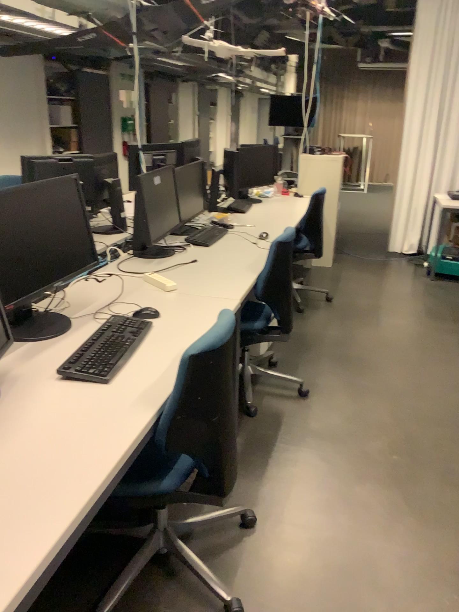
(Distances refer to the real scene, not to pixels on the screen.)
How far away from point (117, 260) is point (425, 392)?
6.24 feet

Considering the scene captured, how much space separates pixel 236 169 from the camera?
4422 millimetres

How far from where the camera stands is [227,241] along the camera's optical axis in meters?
3.17

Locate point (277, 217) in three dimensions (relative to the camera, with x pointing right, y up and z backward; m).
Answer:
(0.37, 0.61, -3.81)

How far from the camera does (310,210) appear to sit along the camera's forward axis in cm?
422

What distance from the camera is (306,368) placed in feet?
10.4

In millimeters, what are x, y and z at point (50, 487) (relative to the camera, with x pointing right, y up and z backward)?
(-379, -400, -1076)

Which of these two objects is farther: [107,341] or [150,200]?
[150,200]

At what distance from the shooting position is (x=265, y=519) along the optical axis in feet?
6.49

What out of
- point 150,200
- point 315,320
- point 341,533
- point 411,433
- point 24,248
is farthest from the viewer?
point 315,320

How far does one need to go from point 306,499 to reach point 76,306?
123 cm

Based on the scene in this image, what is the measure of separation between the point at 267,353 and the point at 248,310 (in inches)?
25.3

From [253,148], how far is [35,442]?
3925 millimetres

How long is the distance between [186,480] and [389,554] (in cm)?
83

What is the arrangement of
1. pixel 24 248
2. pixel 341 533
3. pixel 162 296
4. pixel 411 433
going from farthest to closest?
1. pixel 411 433
2. pixel 162 296
3. pixel 341 533
4. pixel 24 248

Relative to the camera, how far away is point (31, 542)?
938 mm

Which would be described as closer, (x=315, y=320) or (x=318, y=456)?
(x=318, y=456)

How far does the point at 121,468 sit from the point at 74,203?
1.08 metres

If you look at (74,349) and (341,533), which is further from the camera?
(341,533)

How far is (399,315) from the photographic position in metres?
4.02

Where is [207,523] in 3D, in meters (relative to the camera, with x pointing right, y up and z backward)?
(-0.08, -0.85, -1.92)

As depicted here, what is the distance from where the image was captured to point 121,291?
2.27m

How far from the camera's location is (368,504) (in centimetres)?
206
